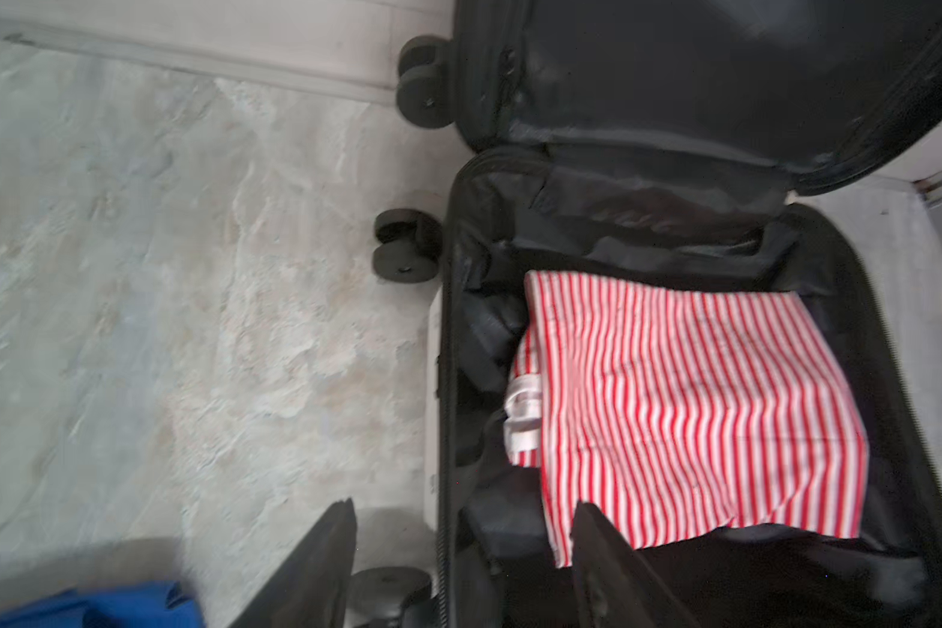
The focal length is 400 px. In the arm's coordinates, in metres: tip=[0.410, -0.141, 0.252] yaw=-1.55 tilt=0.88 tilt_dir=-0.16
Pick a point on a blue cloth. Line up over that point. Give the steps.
Blue cloth: at (150, 604)
Going straight down, the gripper lands at: (392, 488)
Offset right in the image ≈ -0.142 m
Offset up in the image ≈ -0.057 m
Image right, in the arm's axes = (cos(yaw), sin(yaw)) = (cos(-1.55), sin(-1.55)) = (0.021, -1.000)
Image up, in the arm's axes = (-sin(yaw), cos(yaw)) = (1.000, 0.021)
Move = offset right × image right + offset up × image up = -0.142 × (0.021, -1.000) + (-0.057) × (1.000, 0.021) = (-0.060, 0.141) m
Target = tip + move = (0.410, -0.141) + (-0.060, 0.141) = (0.350, 0.000) m
Length of the move = √((-0.060)² + 0.141²) = 0.153 m
Lined up to begin with (within 0.02 m)? 0.153 ≥ 0.02, so no
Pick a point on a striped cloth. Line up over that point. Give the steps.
Striped cloth: at (702, 428)
Going straight down, the gripper lands at: (392, 488)
Offset right in the image ≈ 0.231 m
Offset up in the image ≈ 0.037 m
Image right, in the arm's axes = (cos(yaw), sin(yaw)) = (cos(-1.55), sin(-1.55)) = (0.021, -1.000)
Image up, in the arm's axes = (-sin(yaw), cos(yaw)) = (1.000, 0.021)
Move = offset right × image right + offset up × image up = 0.231 × (0.021, -1.000) + 0.037 × (1.000, 0.021) = (0.042, -0.230) m
Target = tip + move = (0.410, -0.141) + (0.042, -0.230) = (0.452, -0.371) m
Length of the move = √(0.042² + (-0.230)²) = 0.234 m
Lined up to begin with (within 0.02 m)? 0.234 ≥ 0.02, so no
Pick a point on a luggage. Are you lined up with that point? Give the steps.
Luggage: at (686, 63)
Going straight down, the gripper lands at: (392, 488)
Offset right in the image ≈ 0.190 m
Offset up in the image ≈ 0.271 m
Image right, in the arm's axes = (cos(yaw), sin(yaw)) = (cos(-1.55), sin(-1.55)) = (0.021, -1.000)
Image up, in the arm's axes = (-sin(yaw), cos(yaw)) = (1.000, 0.021)
Move = offset right × image right + offset up × image up = 0.190 × (0.021, -1.000) + 0.271 × (1.000, 0.021) = (0.275, -0.184) m
Target = tip + move = (0.410, -0.141) + (0.275, -0.184) = (0.685, -0.325) m
Length of the move = √(0.275² + (-0.184)²) = 0.331 m
Lined up (within 0.02 m)? 0.331 ≥ 0.02, so no
